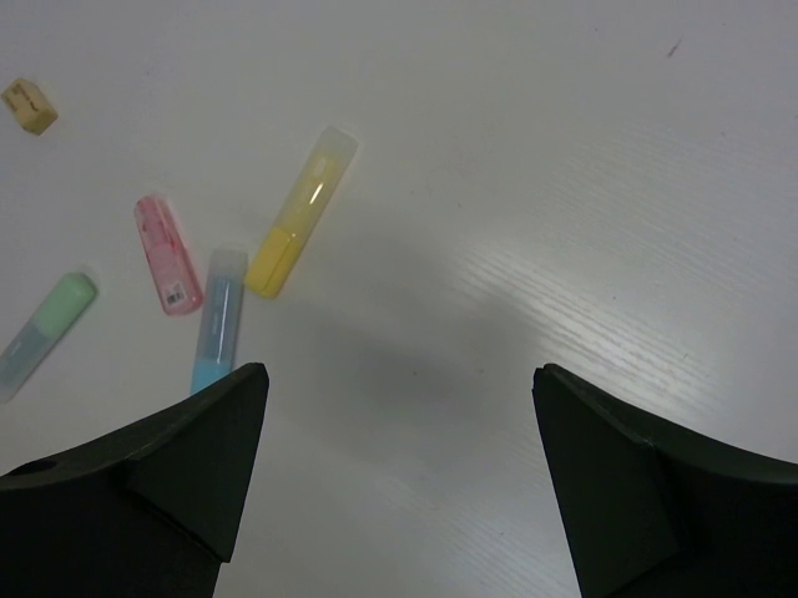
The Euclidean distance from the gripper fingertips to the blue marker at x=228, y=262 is 0.217 m.
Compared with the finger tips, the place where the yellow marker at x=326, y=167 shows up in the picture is higher.
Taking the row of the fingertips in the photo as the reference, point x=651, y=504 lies below it.
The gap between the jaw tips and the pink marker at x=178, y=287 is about 0.232 m.
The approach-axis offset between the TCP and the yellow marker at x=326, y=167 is 0.188 m.
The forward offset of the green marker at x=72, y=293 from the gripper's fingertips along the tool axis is 0.147 m.
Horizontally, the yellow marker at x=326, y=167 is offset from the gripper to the left.
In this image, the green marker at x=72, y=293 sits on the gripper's left.
